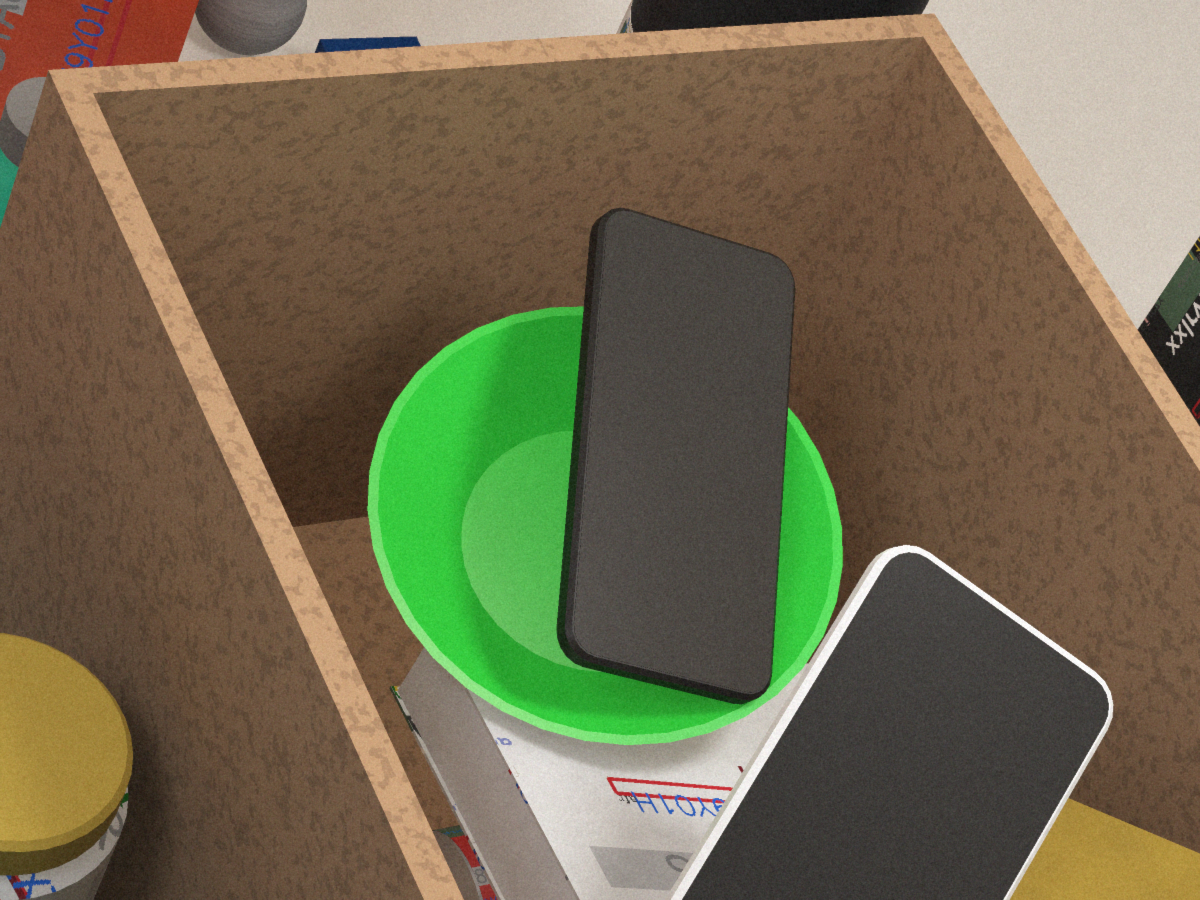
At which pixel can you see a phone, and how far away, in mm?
[677, 459], 1003 mm

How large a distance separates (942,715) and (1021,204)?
215mm

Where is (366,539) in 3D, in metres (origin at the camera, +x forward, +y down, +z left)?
(1.170, 0.030, 0.079)

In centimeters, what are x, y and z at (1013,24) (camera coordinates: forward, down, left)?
(148.7, -18.2, -17.7)

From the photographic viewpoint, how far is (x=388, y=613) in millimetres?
1152

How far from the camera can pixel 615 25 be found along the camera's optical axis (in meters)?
1.396

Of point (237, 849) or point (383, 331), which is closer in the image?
point (237, 849)

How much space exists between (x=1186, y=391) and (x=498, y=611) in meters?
0.280

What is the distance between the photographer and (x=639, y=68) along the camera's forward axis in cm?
104.1

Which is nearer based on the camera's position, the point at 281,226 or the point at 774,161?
the point at 281,226

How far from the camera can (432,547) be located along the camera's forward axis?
1015mm

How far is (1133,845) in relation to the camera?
95.6cm

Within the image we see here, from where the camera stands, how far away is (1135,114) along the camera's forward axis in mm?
1474

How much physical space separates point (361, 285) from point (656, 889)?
0.733 ft

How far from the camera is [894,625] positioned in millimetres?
901

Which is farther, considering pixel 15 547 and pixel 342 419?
pixel 342 419

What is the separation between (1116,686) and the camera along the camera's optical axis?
1044 mm

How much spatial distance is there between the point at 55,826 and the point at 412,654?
27.1 centimetres
